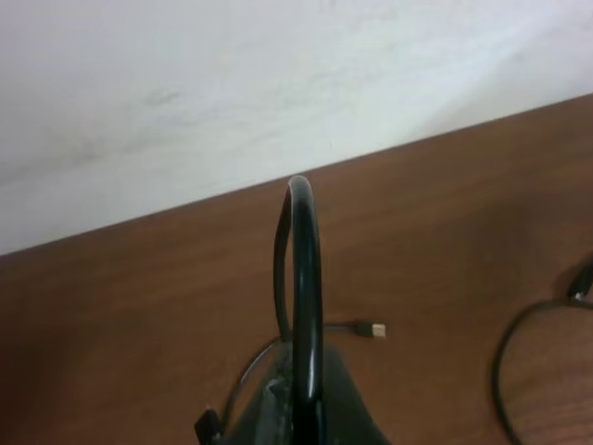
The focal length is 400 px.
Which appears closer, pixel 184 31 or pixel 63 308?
pixel 184 31

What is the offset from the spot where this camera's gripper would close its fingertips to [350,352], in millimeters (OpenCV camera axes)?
(54, 104, 327)

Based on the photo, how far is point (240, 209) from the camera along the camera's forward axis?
0.581 m

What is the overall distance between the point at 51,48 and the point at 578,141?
0.655m

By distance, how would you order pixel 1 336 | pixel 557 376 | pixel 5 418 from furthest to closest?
pixel 1 336 → pixel 5 418 → pixel 557 376

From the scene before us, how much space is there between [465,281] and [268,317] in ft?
0.749

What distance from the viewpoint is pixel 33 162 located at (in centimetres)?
50.8

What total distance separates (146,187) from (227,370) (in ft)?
0.924

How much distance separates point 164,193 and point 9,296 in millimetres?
251

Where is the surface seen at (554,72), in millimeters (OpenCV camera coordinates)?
(365, -212, 546)

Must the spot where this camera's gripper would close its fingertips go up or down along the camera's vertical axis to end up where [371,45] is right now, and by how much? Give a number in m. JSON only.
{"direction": "up", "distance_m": 0.243}

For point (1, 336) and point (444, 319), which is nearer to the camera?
point (444, 319)

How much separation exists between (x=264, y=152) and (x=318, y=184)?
0.088m

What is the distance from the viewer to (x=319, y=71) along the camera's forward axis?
483 mm

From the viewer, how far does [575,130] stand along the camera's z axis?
551 mm

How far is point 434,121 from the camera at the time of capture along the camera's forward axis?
1.889ft

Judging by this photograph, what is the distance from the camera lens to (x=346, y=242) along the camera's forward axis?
0.510m

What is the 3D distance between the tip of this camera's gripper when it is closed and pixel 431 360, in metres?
0.350

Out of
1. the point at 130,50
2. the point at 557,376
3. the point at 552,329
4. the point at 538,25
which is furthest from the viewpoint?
the point at 538,25

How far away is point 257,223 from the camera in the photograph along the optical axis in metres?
0.560

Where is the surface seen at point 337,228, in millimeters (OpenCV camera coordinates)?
(55, 7, 526)

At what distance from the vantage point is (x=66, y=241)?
61.0 centimetres

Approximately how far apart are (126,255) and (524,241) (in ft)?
1.700

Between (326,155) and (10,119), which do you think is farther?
(326,155)

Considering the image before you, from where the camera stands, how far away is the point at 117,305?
0.518 meters

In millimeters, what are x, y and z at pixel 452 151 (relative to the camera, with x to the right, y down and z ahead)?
(227, -103, 571)

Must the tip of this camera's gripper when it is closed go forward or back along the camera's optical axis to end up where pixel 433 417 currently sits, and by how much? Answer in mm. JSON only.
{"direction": "forward", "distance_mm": 273}
